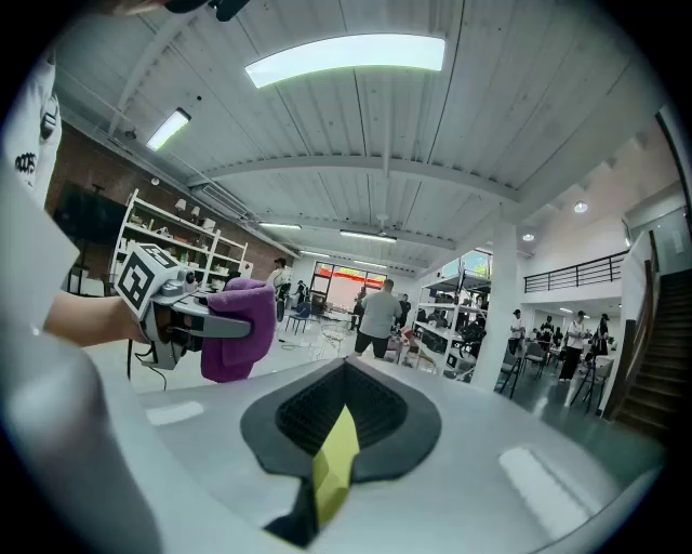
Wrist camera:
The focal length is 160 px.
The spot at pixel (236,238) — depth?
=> approximately 4076mm
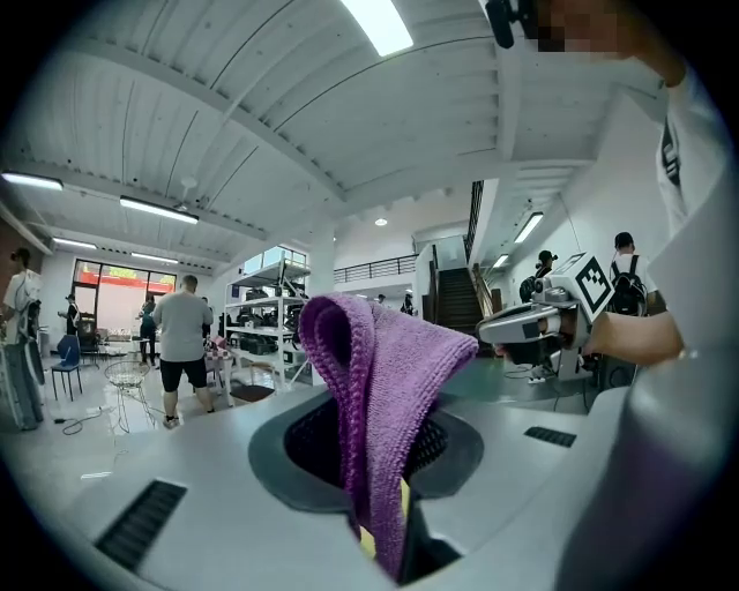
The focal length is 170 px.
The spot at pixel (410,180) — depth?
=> approximately 1763mm
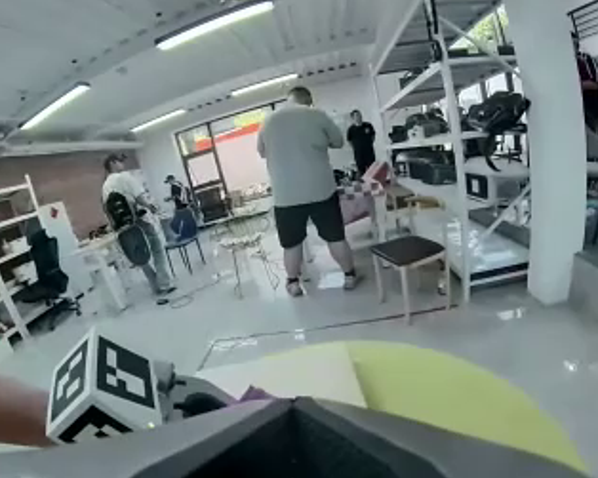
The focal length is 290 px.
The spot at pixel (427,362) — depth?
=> approximately 409mm
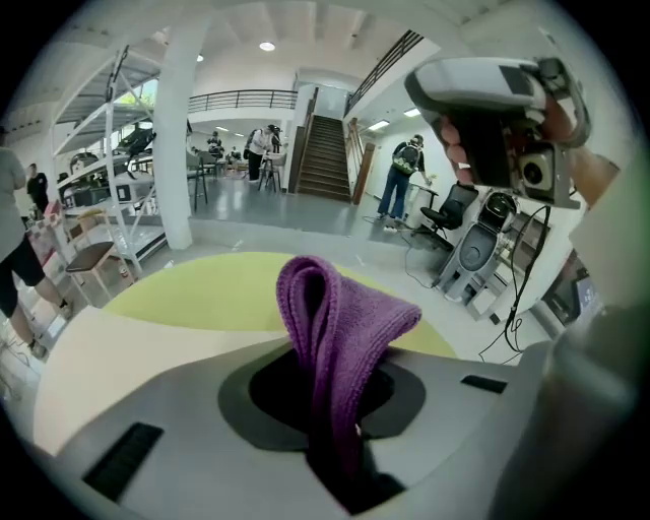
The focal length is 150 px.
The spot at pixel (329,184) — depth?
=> approximately 3197mm
